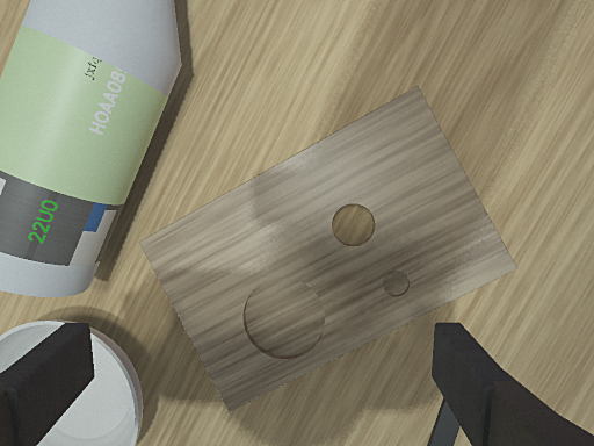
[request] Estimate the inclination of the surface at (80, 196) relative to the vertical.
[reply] 36 degrees
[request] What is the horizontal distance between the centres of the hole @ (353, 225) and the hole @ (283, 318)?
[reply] 5.6 cm
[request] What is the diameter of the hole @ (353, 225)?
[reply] 2.0 cm
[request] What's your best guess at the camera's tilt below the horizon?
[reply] 84 degrees
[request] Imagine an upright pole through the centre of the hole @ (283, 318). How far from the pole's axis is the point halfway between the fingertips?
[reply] 1.0 cm
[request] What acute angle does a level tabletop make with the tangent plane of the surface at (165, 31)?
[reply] 77 degrees
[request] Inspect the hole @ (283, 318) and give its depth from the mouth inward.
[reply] 0.5 cm
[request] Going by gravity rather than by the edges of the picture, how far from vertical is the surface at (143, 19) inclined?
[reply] 34 degrees
